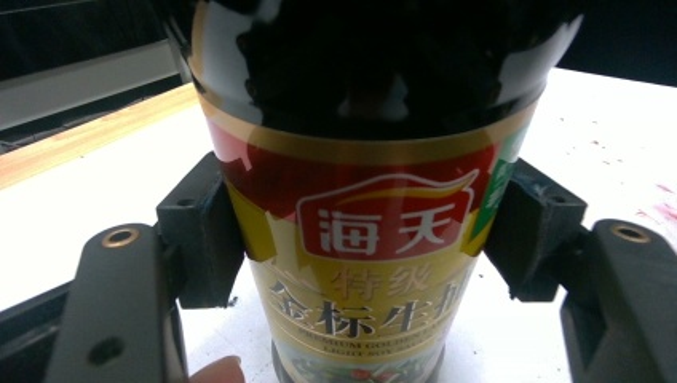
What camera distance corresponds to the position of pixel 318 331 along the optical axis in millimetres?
86

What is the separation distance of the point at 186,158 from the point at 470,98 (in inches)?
10.25

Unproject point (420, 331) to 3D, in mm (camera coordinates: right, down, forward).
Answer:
(21, 36, 87)

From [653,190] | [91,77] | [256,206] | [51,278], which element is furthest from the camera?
[91,77]

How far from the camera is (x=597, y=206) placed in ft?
0.711

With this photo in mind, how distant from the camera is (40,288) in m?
0.180

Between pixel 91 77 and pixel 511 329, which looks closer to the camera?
pixel 511 329

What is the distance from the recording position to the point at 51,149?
32.0 cm

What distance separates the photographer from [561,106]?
12.63 inches

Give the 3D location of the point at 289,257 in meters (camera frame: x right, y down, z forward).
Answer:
(-0.010, 0.014, 0.072)

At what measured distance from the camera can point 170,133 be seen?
11.81 inches

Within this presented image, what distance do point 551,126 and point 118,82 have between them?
5.334 feet

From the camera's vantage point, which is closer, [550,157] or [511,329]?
[511,329]

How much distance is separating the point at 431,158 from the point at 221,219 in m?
0.051

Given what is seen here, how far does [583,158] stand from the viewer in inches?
10.10

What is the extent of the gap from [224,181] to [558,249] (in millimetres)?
78

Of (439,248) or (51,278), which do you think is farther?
(51,278)

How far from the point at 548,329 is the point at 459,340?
0.042 m

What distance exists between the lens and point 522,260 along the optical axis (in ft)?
0.266

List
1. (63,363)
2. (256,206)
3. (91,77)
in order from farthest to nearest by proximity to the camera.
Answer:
1. (91,77)
2. (256,206)
3. (63,363)

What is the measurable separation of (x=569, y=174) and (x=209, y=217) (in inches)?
10.06

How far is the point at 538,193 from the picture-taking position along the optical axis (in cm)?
7.8

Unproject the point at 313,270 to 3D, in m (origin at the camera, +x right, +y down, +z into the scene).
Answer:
(-0.005, 0.016, 0.071)
